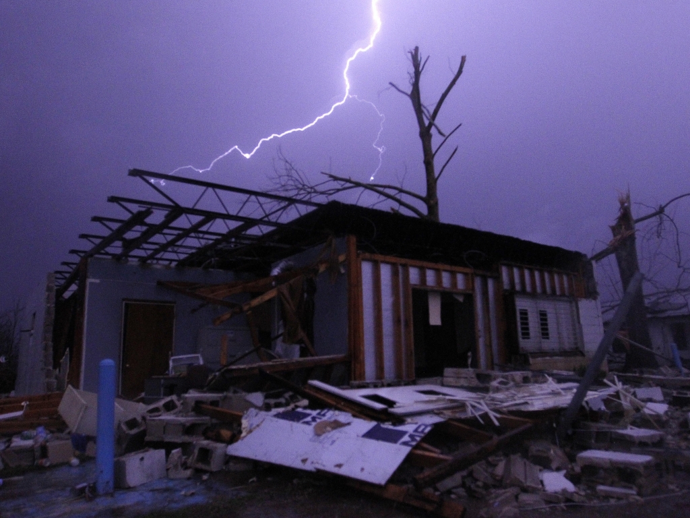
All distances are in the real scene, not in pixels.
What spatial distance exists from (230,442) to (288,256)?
6893mm

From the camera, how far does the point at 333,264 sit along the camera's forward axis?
1070cm

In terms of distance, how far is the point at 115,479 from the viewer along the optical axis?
6000 mm

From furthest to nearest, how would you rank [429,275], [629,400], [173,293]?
1. [173,293]
2. [429,275]
3. [629,400]

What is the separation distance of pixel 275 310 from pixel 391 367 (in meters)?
4.08

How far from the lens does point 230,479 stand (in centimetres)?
610

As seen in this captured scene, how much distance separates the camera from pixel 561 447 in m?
6.51

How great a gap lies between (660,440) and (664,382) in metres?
5.04

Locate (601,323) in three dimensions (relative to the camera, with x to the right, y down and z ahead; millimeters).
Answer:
(7321, 1837, 14859)

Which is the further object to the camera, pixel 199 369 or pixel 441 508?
pixel 199 369

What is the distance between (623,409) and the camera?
24.9 ft

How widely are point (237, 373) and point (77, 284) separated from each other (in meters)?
7.34

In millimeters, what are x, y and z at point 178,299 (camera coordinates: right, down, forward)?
(-4371, 1051, 13641)

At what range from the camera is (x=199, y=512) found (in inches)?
196

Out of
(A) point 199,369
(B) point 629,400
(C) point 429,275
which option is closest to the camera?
(B) point 629,400

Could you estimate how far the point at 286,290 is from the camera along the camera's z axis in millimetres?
10781

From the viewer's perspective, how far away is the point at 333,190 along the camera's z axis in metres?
19.3

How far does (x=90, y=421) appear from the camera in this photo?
824 cm

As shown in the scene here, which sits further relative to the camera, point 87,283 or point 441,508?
point 87,283

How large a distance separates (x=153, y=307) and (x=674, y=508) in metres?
11.7

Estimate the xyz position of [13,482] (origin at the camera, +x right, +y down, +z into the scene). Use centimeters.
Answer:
(-409, 275, 641)

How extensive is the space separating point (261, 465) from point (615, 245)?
12539mm

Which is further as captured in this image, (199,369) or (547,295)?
(547,295)
